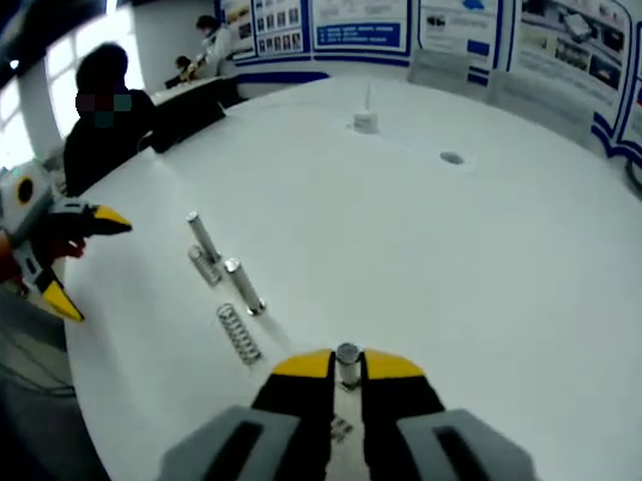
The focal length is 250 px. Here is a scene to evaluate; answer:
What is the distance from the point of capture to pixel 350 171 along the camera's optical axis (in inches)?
13.20

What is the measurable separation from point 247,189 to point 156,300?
18.7cm

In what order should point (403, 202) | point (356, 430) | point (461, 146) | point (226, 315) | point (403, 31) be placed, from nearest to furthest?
1. point (356, 430)
2. point (226, 315)
3. point (403, 202)
4. point (461, 146)
5. point (403, 31)

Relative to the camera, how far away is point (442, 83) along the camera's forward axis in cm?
140.4

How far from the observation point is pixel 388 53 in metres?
1.740

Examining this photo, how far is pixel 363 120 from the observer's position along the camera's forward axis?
406 mm

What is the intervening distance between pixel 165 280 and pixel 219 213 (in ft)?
0.358

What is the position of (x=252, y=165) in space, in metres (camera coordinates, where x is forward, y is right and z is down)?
(0.378, -0.111, -0.117)

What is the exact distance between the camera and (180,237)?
0.275 m

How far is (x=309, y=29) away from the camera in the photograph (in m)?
2.073

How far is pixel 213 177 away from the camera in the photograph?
366mm

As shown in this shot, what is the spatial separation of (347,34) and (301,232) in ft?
8.465

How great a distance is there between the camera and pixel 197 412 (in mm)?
139

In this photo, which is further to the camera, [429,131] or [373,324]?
[429,131]

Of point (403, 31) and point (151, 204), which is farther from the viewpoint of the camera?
point (403, 31)

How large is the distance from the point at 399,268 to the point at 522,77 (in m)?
0.903

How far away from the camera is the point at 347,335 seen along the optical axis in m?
0.177

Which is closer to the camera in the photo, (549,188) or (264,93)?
(549,188)

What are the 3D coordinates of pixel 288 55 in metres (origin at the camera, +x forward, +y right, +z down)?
(2.529, -0.485, -2.305)

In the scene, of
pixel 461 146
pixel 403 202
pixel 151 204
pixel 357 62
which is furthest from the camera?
pixel 357 62

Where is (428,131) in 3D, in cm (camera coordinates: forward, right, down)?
(43.7, 21.0, -22.0)

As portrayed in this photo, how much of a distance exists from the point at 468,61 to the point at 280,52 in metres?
2.389

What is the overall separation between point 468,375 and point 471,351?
2.0 cm
